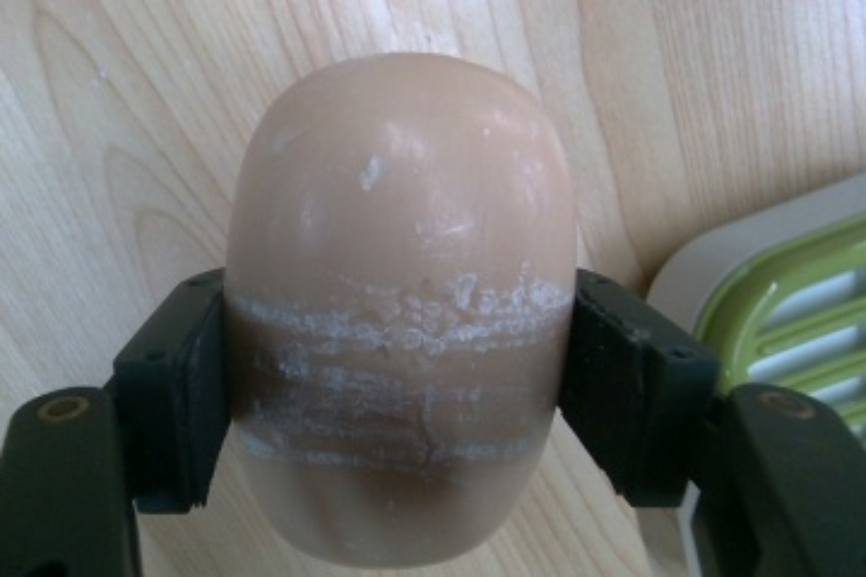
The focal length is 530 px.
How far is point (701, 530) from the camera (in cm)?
6.9
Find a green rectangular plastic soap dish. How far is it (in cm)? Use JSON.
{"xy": [766, 284], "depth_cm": 10.9}
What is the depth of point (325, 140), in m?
0.071
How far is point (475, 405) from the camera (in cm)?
7.9
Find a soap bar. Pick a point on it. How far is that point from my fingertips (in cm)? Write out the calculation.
Where the fingertips would meet: at (403, 318), depth ≈ 11.2 cm
Soap bar: at (400, 260), depth ≈ 7.1 cm
Forward = object depth − fingertip depth = 7.1 − 11.2 = -4.1 cm
Right of the fingertips ≈ -0.4 cm
Down from the fingertips ≈ -1.0 cm
Straight-line distance = √(forward² + right² + down²) = √((-4.1)² + (-0.4)² + (-1.0)²) = 4.2 cm
